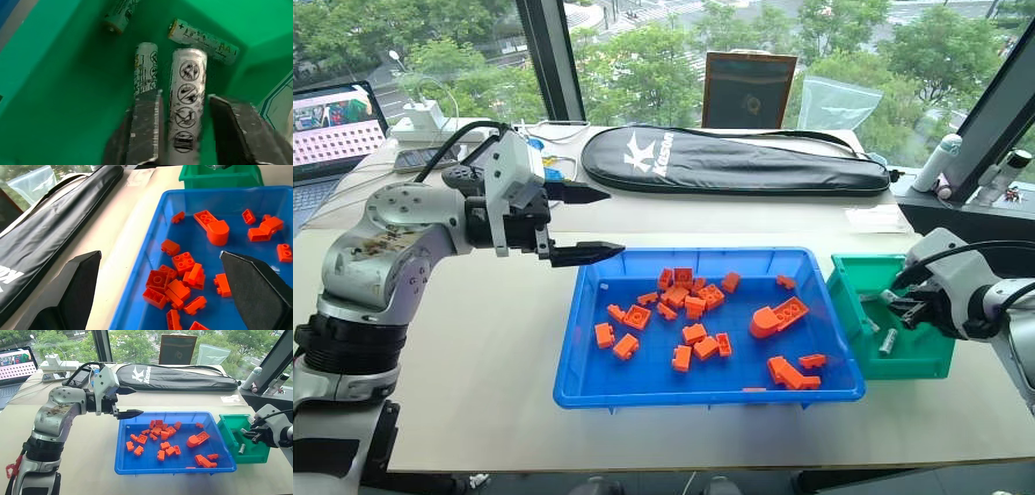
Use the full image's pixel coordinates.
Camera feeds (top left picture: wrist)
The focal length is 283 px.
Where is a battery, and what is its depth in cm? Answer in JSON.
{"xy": [186, 110], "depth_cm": 12.4}
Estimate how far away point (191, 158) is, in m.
0.118
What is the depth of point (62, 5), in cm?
9.7
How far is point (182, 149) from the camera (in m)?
0.118
